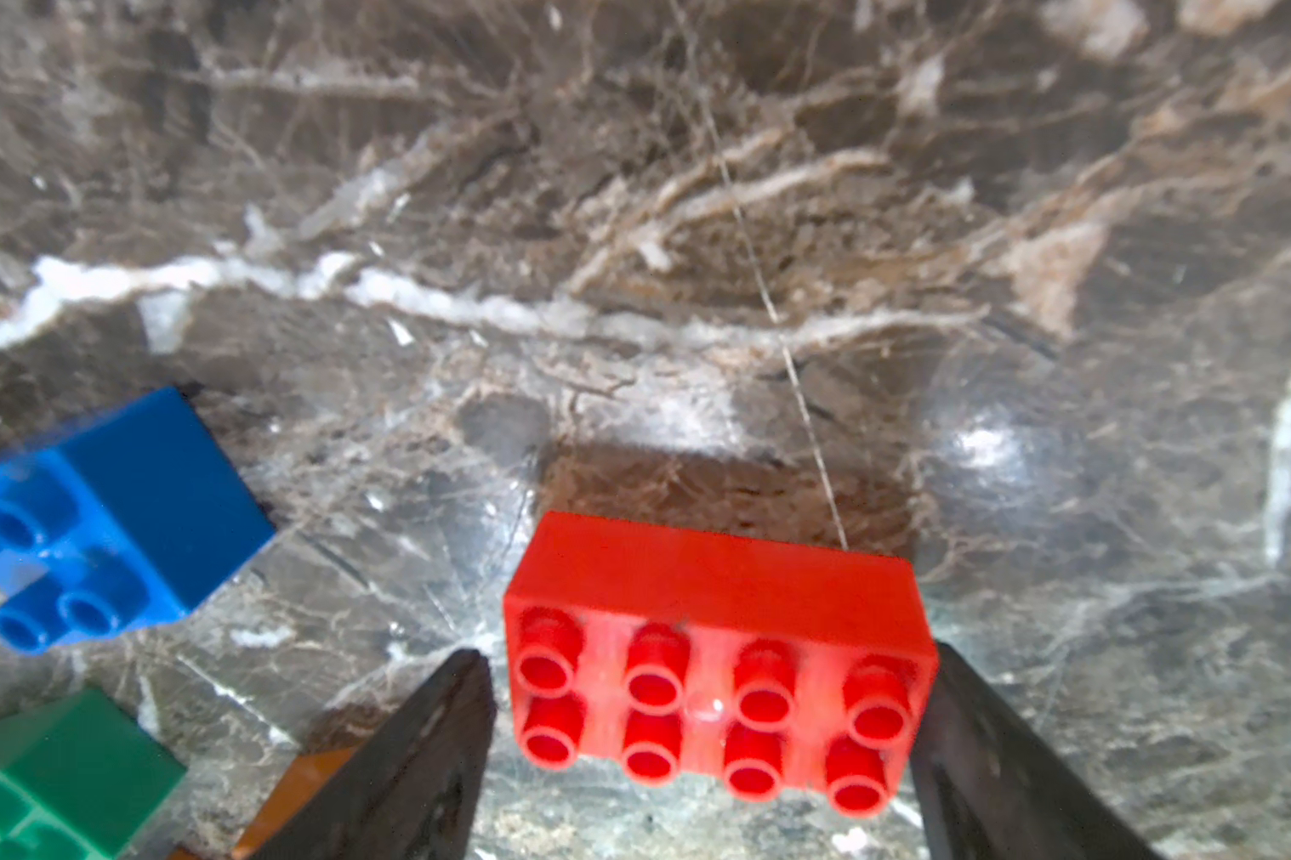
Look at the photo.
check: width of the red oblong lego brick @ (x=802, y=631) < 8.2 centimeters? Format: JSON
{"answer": true}
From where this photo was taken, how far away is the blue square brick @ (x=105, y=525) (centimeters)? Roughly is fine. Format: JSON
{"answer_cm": 9}
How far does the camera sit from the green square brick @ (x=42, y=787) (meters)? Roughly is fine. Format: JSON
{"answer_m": 0.12}
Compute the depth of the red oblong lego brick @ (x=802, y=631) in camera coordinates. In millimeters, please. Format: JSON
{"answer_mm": 82}
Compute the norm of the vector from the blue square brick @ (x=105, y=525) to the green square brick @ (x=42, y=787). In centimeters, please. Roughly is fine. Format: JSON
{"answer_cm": 9}
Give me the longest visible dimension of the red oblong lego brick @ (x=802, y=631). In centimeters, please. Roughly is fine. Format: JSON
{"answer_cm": 6}
